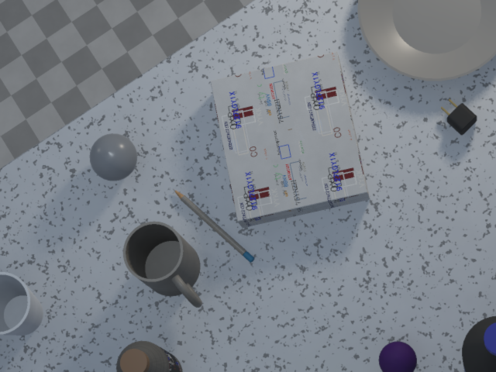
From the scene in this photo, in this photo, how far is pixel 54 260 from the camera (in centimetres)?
181.0

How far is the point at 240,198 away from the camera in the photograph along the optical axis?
1.752 meters

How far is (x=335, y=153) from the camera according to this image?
174.6 cm

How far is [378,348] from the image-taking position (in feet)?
5.658

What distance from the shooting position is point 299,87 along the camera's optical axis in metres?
1.771

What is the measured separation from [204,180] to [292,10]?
0.235 m

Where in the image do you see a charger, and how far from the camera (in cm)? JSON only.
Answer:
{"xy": [460, 118], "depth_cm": 174.6}

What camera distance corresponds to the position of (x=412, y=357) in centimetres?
168.2

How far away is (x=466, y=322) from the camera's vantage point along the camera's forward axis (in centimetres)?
171.5

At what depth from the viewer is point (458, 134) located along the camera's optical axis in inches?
69.56

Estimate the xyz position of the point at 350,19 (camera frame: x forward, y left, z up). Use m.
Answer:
(1.820, -0.124, 0.200)

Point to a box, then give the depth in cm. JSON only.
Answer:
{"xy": [289, 140], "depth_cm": 175.8}

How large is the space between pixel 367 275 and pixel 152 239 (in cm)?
25.3

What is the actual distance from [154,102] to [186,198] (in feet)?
0.427

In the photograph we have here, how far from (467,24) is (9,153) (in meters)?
1.096

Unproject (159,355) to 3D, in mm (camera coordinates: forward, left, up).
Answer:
(1665, 98, -187)
